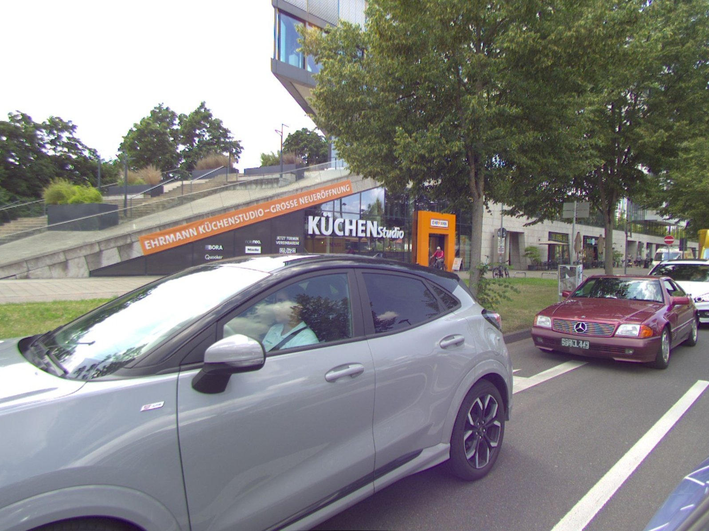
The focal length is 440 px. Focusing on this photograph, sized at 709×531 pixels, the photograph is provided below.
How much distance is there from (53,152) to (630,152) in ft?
153

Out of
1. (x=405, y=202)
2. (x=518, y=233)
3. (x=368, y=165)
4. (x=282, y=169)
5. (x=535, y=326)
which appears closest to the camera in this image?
(x=535, y=326)

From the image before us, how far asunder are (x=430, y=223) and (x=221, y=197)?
1386 centimetres

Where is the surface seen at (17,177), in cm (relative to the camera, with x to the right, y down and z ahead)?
(-2860, -718, 3665)

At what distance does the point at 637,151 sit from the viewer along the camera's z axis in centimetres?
1765

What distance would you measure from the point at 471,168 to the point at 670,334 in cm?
483

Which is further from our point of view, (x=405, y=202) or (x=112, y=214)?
(x=405, y=202)

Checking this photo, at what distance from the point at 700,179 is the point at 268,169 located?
27494 millimetres

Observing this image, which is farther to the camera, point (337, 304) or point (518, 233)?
point (518, 233)

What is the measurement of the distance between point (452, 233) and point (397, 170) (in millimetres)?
22972

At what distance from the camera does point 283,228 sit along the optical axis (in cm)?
2272

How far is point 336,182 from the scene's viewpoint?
81.4ft

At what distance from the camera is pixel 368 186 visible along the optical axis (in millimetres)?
26280

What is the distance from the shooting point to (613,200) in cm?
1724

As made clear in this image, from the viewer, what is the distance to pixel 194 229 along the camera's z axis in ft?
64.6

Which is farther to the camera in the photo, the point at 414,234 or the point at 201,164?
the point at 201,164

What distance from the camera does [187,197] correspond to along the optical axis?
81.2 ft

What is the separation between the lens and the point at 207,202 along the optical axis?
75.5 ft

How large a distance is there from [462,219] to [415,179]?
41.8 metres

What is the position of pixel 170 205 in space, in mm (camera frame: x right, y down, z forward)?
(-9684, -3005, 22886)

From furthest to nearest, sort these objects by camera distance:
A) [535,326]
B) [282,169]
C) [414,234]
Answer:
[414,234] → [282,169] → [535,326]

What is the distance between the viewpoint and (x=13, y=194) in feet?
118

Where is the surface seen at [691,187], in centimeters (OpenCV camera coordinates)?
(2169, -487, 2873)
